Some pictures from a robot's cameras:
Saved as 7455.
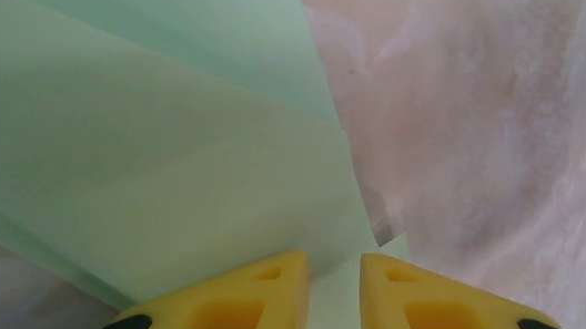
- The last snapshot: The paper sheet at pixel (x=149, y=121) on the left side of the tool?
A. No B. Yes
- B.
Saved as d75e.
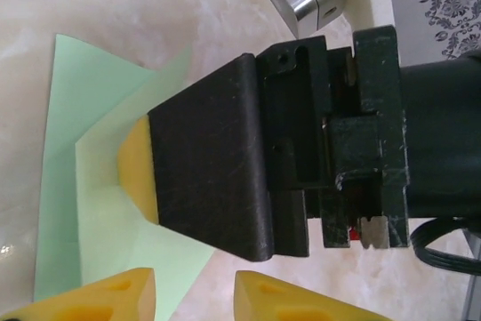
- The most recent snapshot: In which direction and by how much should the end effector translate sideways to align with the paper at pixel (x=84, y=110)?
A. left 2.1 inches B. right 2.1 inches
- A.
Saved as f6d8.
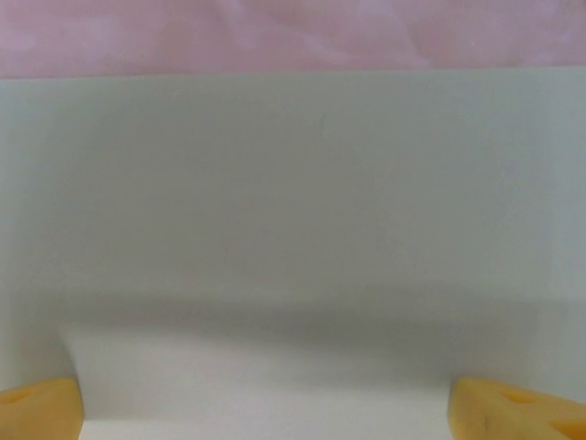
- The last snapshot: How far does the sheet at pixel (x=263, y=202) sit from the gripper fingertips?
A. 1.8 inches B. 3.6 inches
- A.
